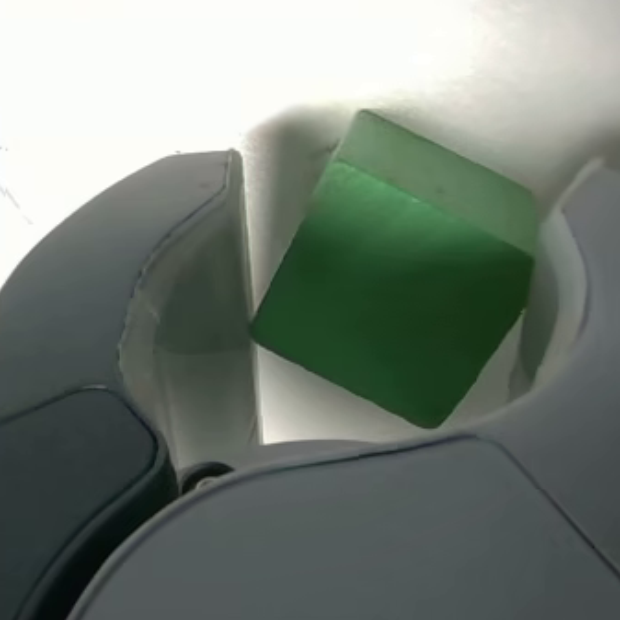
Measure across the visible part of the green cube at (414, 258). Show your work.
Real span: about 5.0 cm
Opposite edges: (349, 390), (464, 159)
Apparent span = sqrt((464 - 349)^2 + (390 - 159)^2) = 258 px
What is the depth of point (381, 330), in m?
0.122
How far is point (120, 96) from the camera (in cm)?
16.6
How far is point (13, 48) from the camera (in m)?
0.170
